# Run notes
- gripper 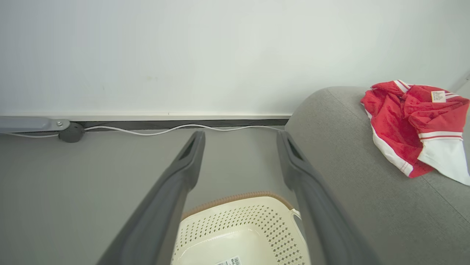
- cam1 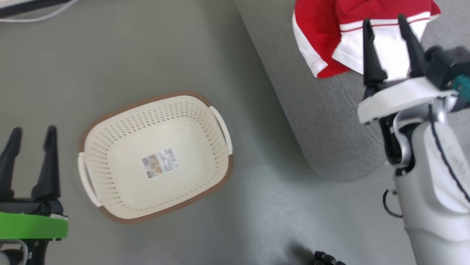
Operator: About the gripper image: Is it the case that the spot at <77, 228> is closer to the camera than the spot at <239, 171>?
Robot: yes
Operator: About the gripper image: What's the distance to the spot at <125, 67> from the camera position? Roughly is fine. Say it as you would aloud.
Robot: four hundred seven millimetres
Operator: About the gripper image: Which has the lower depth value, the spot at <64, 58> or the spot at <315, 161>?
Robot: the spot at <64, 58>
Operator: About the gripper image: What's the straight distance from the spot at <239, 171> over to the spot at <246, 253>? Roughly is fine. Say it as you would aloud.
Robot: two hundred seventeen millimetres
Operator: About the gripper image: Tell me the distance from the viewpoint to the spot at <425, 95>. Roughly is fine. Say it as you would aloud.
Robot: three hundred seventy-seven millimetres
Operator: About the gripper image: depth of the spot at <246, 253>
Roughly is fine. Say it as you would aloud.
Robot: four hundred four millimetres
